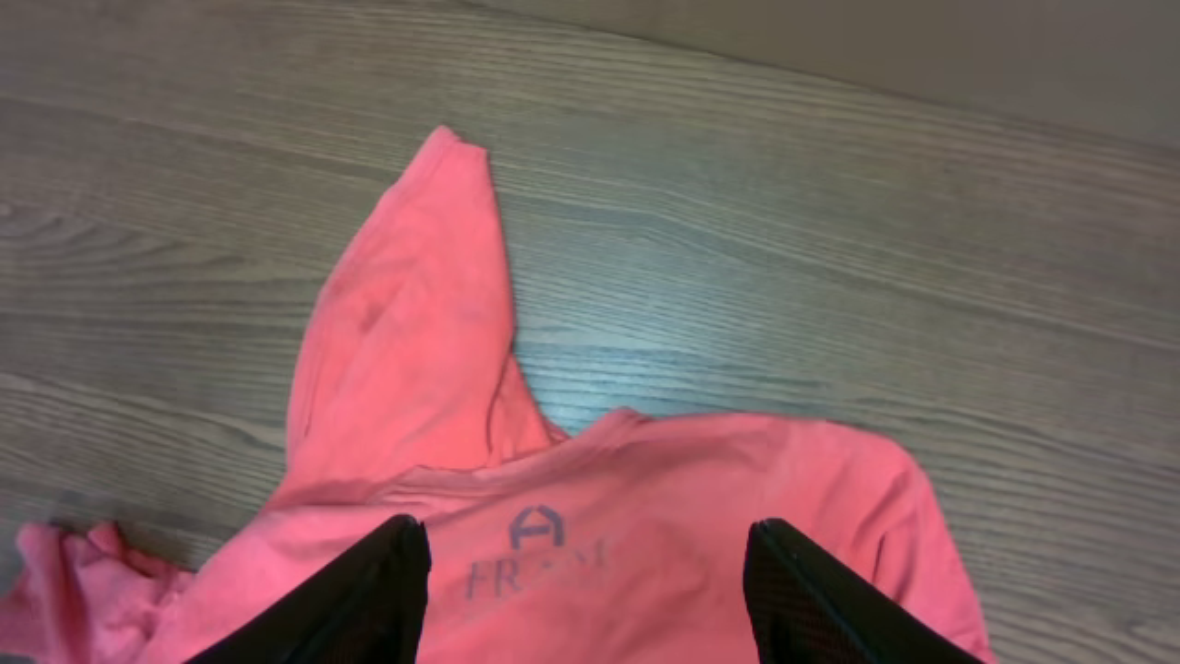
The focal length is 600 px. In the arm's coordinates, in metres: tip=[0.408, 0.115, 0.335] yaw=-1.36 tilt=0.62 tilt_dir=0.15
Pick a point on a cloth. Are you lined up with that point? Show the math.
Cloth: at (587, 526)
Going straight down, the gripper lands at: (567, 466)
Error right in the image ≈ 0.014 m
Error up in the image ≈ -0.042 m
Image right, in the arm's axes = (cos(yaw), sin(yaw)) = (cos(-1.36), sin(-1.36)) = (0.209, -0.978)
Image up, in the arm's axes = (-sin(yaw), cos(yaw)) = (0.978, 0.209)
Move = error right × image right + error up × image up = 0.014 × (0.209, -0.978) + (-0.042) × (0.978, 0.209) = (-0.038, -0.022) m
New position = tip + move = (0.408, 0.115) + (-0.038, -0.022) = (0.370, 0.093) m
Distance to move = √((-0.038)² + (-0.022)²) = 0.044 m
Lined up (within 0.02 m)? 0.044 ≥ 0.02, so no
